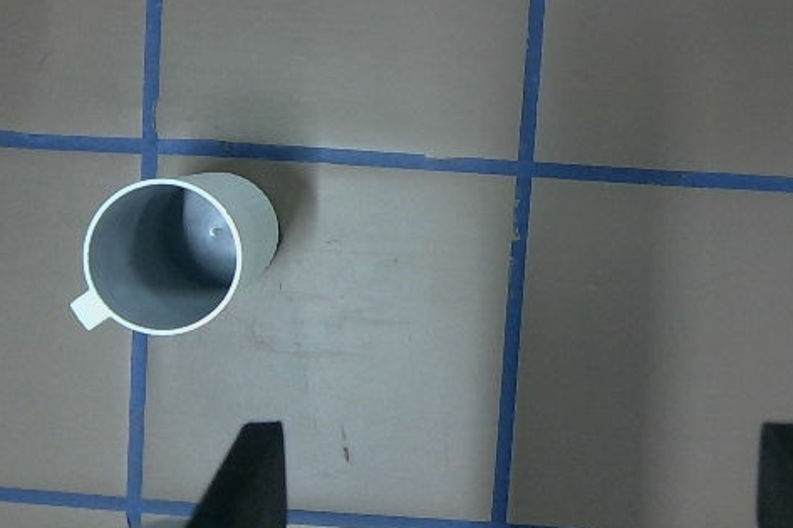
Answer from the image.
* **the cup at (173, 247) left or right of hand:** Left
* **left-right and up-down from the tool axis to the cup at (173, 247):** 19.7 cm to the left, then 3.6 cm down
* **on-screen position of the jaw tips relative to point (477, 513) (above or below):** Above
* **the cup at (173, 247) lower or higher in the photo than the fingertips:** Higher
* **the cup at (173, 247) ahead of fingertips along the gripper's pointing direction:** 33.9 cm
